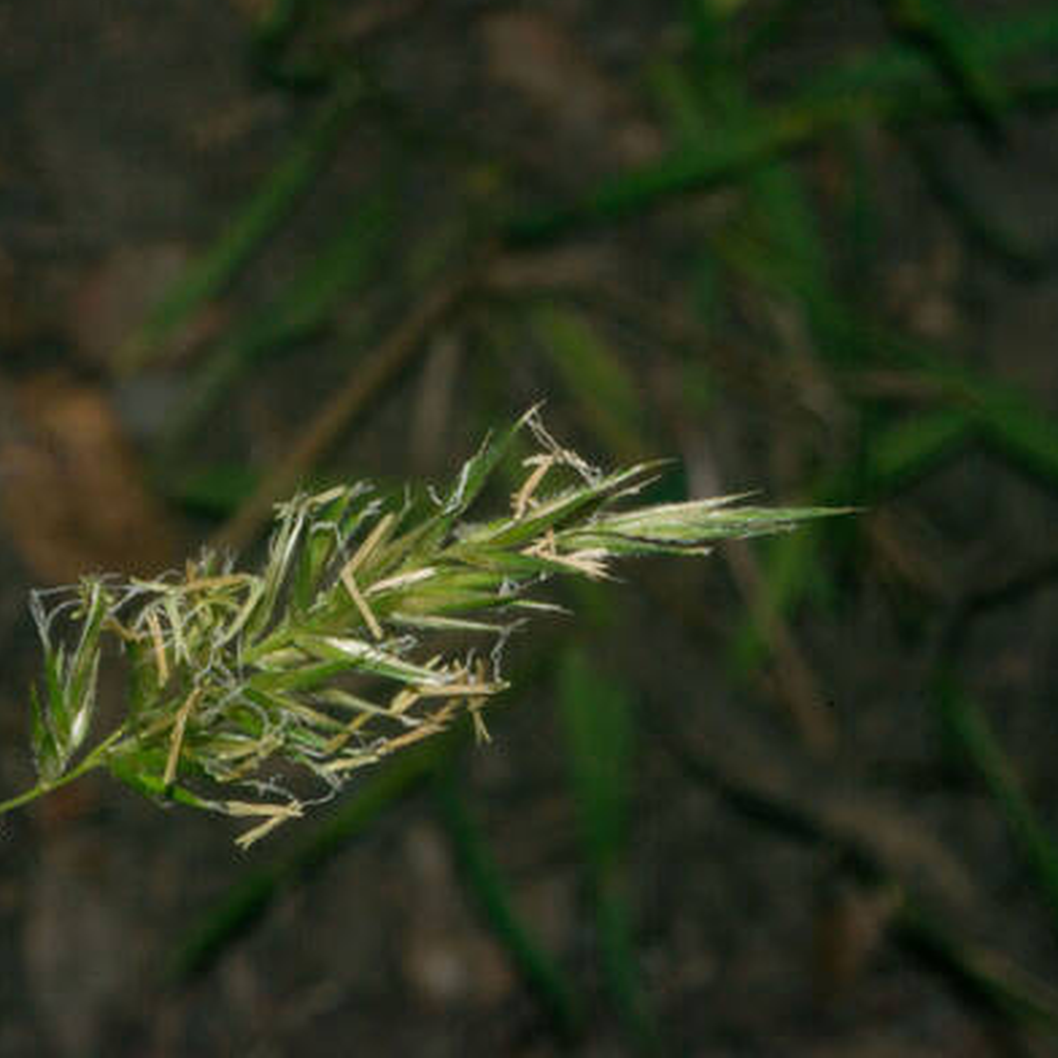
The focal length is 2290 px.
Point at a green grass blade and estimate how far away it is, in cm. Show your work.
Position in the image: (605, 824)
Edges: (578, 651), (641, 1048)
Span in pixels = √((641 - 578)² + (1048 - 651)²) = 402 px
True span ≈ 3.5 cm
Distance = focal length × true span / span in pixels = 2290 × 3.5 / 402 = 19.9 cm
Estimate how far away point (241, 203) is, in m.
0.212
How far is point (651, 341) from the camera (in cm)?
21.1
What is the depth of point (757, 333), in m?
0.212
